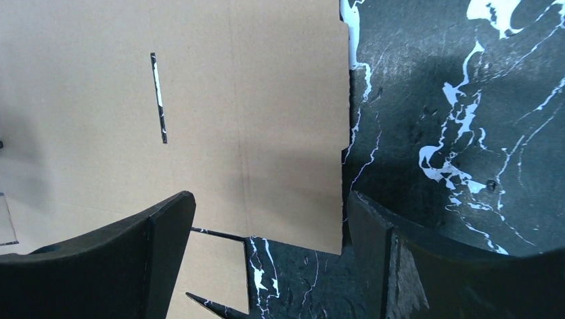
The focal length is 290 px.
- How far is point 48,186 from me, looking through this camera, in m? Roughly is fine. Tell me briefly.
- From the viewpoint of this photo, point 48,186 is 0.28 metres away.
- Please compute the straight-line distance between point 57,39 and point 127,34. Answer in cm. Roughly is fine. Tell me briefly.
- The distance separating point 57,39 and point 127,34 is roughly 8 centimetres.
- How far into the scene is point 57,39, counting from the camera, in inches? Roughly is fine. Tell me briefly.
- From the viewpoint of this photo, point 57,39 is 9 inches away.
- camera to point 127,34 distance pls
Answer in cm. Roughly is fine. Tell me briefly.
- Point 127,34 has a depth from the camera of 20 centimetres.
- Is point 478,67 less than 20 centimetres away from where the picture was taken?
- Yep.
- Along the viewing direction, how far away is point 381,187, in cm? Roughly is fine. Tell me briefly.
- Point 381,187 lies at roughly 15 centimetres from the camera.
